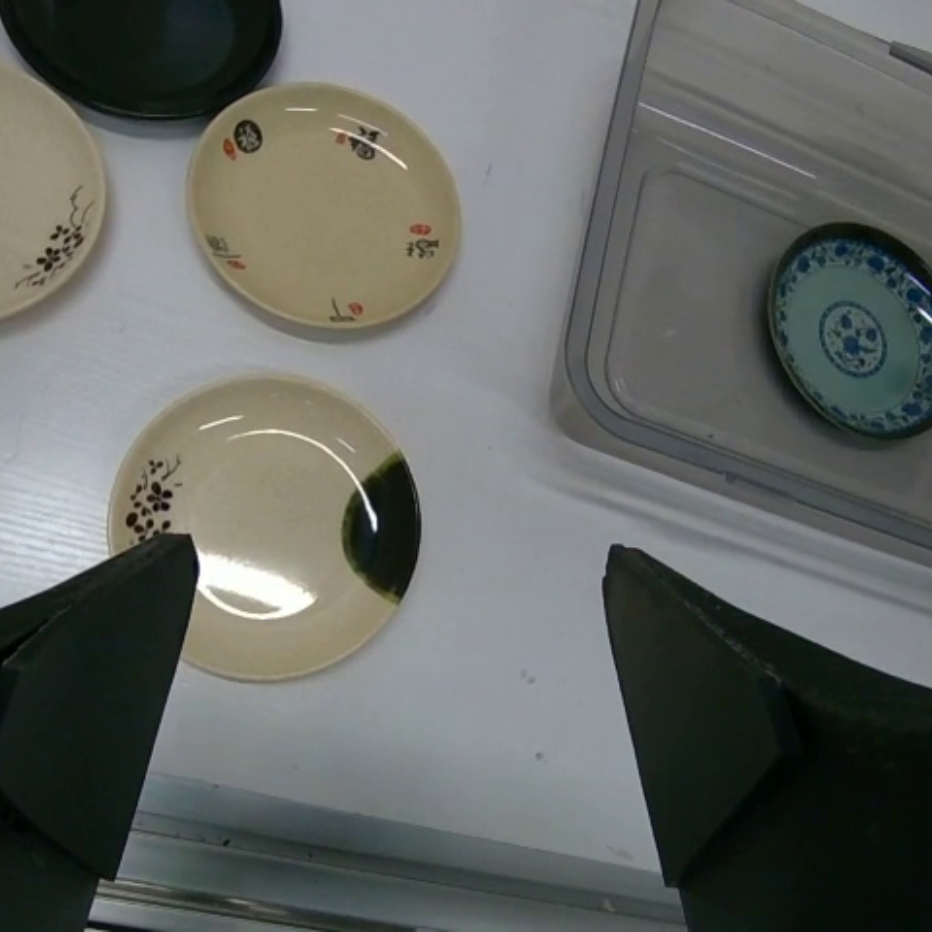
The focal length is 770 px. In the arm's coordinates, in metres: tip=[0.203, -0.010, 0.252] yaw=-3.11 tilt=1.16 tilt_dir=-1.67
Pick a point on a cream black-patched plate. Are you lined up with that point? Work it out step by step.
Cream black-patched plate: pixel (270, 523)
Going straight down, the gripper lands at: (282, 627)
Error right in the image ≈ -0.008 m
Error up in the image ≈ 0.052 m
Image right, in the arm's axes = (cos(yaw), sin(yaw)) = (cos(-3.11), sin(-3.11)) = (-1.000, -0.032)
Image up, in the arm's axes = (-sin(yaw), cos(yaw)) = (0.032, -1.000)
Move = error right * image right + error up * image up = -0.008 * (-1.000, -0.032) + 0.052 * (0.032, -1.000) = (0.010, -0.052) m
Goal = tip + move = (0.203, -0.010) + (0.010, -0.052) = (0.213, -0.062) m
Distance to move = sqrt(0.010^2 + (-0.052)^2) = 0.053 m
Lined up (within 0.02 m)? 0.053 >= 0.02, so no
